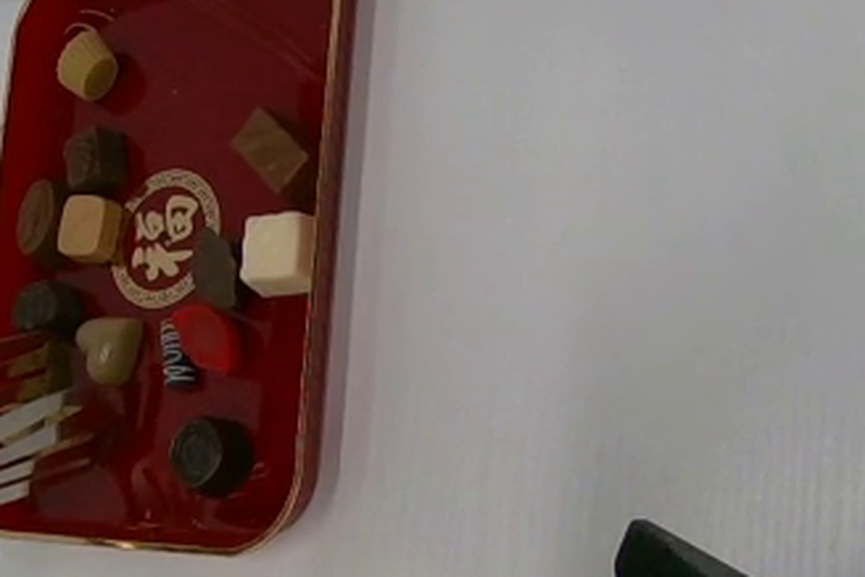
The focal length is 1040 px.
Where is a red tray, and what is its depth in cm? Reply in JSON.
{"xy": [225, 11], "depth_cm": 40.4}
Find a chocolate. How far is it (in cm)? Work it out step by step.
Position in the image: (96, 156)
Opposite edges: (96, 127), (96, 193)
Apparent span = 193 - 127 = 66 px
Physical span ≈ 2.6 cm
Distance = focal length * physical span / apparent span = 1040 * 2.6 / 66 = 41.0 cm
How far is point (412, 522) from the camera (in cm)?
33.0
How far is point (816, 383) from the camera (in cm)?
27.1
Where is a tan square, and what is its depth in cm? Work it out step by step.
Position in the image: (90, 227)
Opposite edges: (90, 196), (90, 262)
Apparent span = 262 - 196 = 66 px
Physical span ≈ 2.7 cm
Distance = focal length * physical span / apparent span = 1040 * 2.7 / 66 = 42.5 cm
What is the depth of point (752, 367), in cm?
28.1
